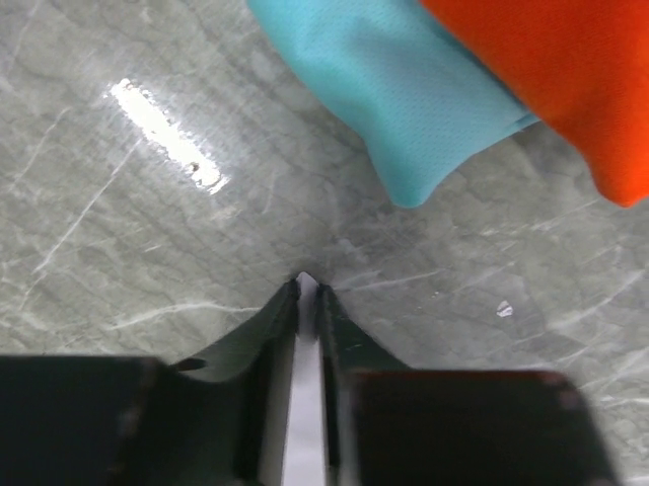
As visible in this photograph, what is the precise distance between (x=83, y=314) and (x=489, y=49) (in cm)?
16.5

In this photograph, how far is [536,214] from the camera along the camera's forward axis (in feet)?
0.46

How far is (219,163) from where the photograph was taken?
0.435ft

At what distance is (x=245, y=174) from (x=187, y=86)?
0.03 meters

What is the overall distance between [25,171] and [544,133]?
174 mm

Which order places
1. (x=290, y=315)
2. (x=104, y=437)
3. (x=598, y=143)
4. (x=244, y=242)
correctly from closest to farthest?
(x=104, y=437) < (x=598, y=143) < (x=290, y=315) < (x=244, y=242)

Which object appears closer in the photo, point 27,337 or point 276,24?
point 276,24

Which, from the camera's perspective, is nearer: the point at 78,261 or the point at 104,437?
the point at 104,437

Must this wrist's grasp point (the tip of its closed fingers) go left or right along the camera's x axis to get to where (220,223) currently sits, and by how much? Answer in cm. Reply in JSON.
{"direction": "left", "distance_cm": 3.1}

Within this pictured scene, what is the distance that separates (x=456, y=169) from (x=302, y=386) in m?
0.11

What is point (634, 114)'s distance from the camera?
8.1cm

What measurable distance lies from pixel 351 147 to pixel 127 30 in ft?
0.25

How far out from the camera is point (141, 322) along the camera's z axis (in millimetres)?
158

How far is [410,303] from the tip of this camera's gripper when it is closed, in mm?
41

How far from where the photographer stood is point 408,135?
9.6cm

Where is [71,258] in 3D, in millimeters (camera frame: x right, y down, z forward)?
(-94, 5, 146)

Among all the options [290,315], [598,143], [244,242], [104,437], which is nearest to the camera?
[104,437]

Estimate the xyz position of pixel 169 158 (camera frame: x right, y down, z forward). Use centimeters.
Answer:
(-5.1, -2.9, 13.2)

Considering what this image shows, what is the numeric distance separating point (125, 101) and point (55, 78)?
21mm

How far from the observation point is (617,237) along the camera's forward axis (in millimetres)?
145

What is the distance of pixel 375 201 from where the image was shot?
138 millimetres

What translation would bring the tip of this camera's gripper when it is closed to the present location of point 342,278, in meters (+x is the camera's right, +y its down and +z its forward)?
(0.013, -0.005, 0.002)

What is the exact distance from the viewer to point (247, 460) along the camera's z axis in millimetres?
63

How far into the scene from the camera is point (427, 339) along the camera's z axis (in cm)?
16.3

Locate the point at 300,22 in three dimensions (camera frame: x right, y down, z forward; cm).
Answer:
(-0.5, -5.1, 9.0)

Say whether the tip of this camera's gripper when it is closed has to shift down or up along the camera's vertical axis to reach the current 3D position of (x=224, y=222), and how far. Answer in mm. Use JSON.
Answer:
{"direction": "up", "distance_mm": 26}
